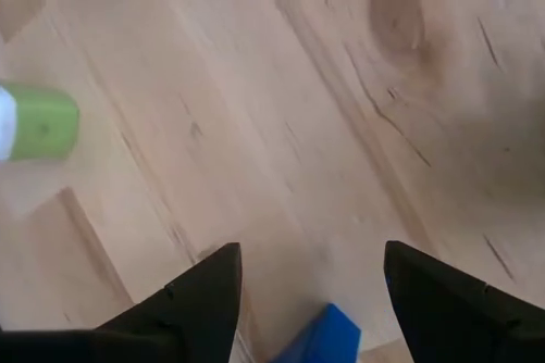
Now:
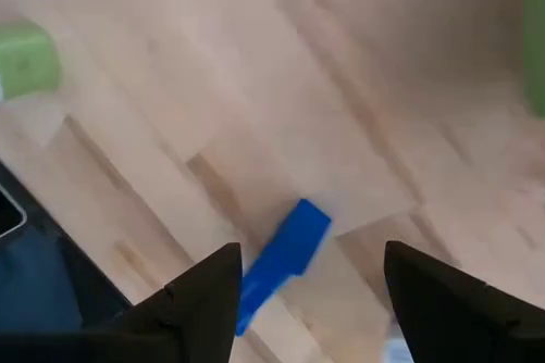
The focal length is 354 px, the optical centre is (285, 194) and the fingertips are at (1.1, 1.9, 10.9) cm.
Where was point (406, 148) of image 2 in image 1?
[452, 254]
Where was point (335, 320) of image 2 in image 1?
out of view
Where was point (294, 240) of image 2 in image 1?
[324, 357]
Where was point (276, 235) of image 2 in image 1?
[299, 348]
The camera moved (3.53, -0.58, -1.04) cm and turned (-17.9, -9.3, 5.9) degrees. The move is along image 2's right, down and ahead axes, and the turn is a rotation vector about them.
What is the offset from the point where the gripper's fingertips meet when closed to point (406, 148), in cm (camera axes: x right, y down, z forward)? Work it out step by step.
In image 1: (452, 254)
Lens distortion: small
Without the rotation = (452, 254) rotated by (17.9, 9.3, -5.9) degrees = (530, 120)
Shift in x = 530 − 406 = 124 px
Pixels from centre = 530 − 285 = 245 px
Depth = (focal length × move right − pixels from centre × move ahead) ÷ shift = (354 × 3.53 − 245 × (-1.04)) ÷ 124 = (1249.62 − (-254.8)) ÷ 124 = 1504.42 ÷ 124 = 12.1 cm
Right of the camera = (x − centre x) × depth ÷ focal length = (406 − 285) × 12.1 ÷ 354 = 4.1 cm
Down from the camera = (y − centre y) × depth ÷ focal length = (148 − 194) × 12.1 ÷ 354 = -1.6 cm
Offset = (right, down, depth) − fingertips = (4.1, -1.6, 12.1) − (1.1, 1.9, 10.9) = (3.0, -3.5, 1.2) cm
If I closed now, would that point be between the fingertips? no
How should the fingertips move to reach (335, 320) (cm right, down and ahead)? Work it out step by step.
In image 1: out of view, so can't triangulate
Estimated depth ≈ 18.2 cm
Right of the camera = (x − centre x) × depth ÷ focal length = (335 − 285) × 18.2 ÷ 354 = 2.6 cm
Down from the camera = (y − centre y) × depth ÷ focal length = (320 − 194) × 18.2 ÷ 354 = 6.5 cm
Offset = (right, down, depth) − fingertips = (2.6, 6.5, 18.2) − (1.1, 1.9, 10.9) = (1.5, 4.6, 7.3) cm
If I closed now, would that point be between the fingertips? no
